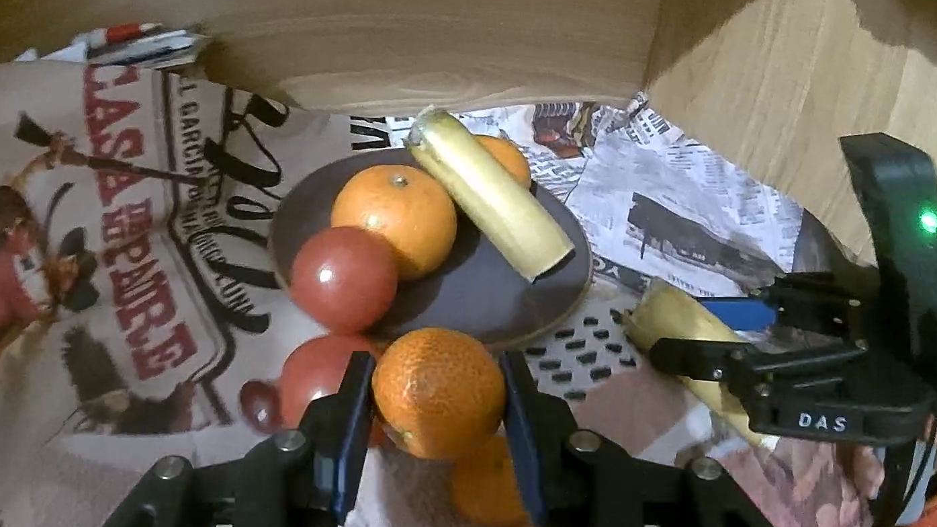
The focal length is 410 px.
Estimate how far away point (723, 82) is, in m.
0.352
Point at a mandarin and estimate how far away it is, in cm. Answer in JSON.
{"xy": [436, 383], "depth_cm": 9.3}
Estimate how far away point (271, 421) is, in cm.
14.9
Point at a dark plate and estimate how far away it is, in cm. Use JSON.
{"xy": [477, 295], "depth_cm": 22.6}
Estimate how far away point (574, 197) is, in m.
0.326
